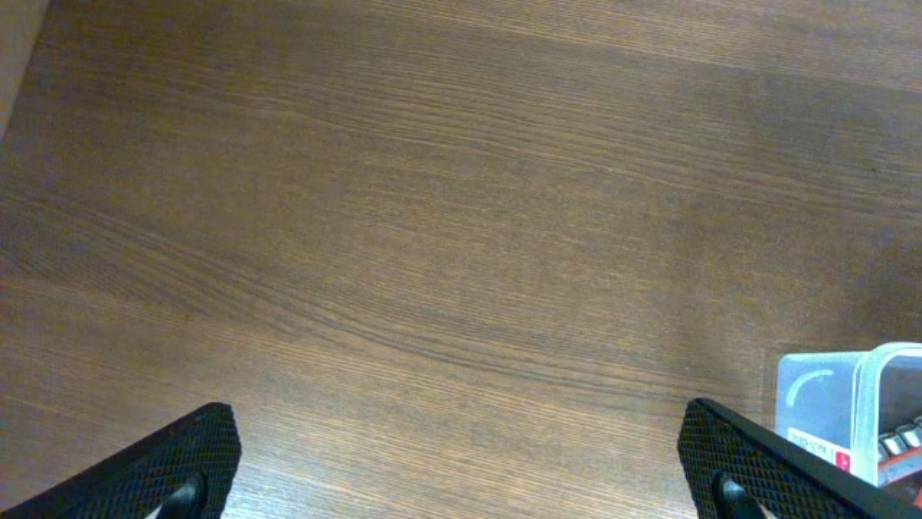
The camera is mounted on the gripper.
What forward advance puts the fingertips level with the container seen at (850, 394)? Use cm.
Along the tool axis, the container seen at (850, 394) sits beyond the tool tip by 11.5 centimetres.
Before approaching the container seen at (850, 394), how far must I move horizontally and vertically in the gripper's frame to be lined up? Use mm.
In the gripper's frame, pointing the fingers straight at the container seen at (850, 394) calls for a shift of 202 millimetres to the right and 95 millimetres down.
